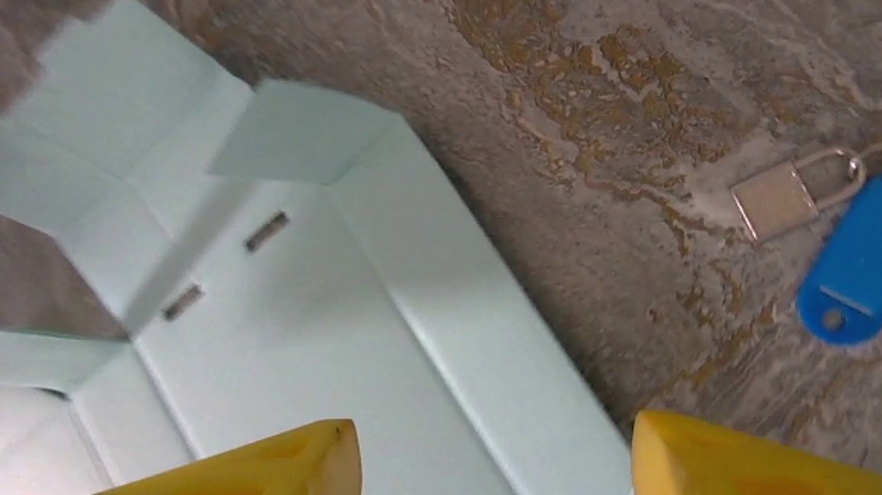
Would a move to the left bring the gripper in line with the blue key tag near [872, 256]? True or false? false
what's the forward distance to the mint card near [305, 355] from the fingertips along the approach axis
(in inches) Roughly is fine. 4 in
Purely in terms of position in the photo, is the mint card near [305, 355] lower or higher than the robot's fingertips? higher
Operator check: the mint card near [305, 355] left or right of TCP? left
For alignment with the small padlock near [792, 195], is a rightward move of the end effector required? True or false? true
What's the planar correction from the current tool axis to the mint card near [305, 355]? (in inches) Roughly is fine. 3 in left, 2 in down
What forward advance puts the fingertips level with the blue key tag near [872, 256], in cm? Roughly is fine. 7 cm
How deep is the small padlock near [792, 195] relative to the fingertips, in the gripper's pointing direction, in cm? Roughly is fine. 8 cm
